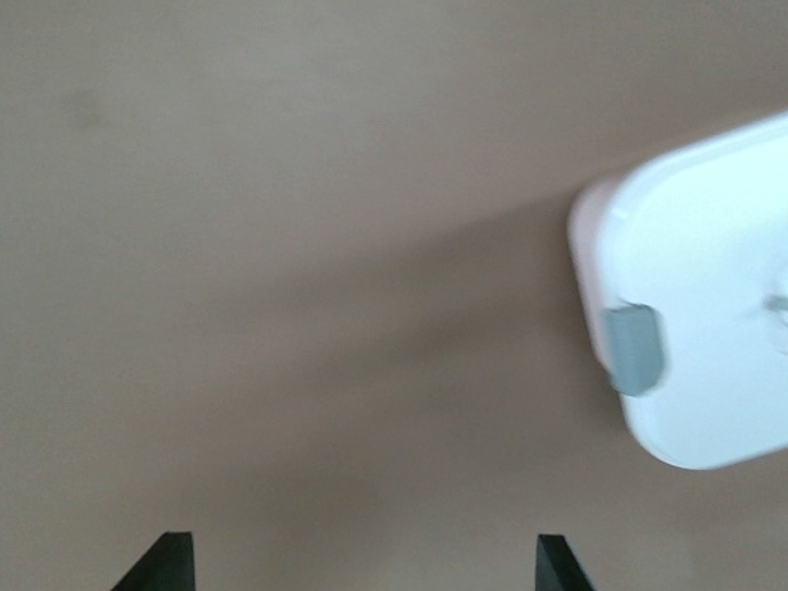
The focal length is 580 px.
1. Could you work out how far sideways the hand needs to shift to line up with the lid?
Looks like 228 mm right.
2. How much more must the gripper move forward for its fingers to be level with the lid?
It's 224 mm.
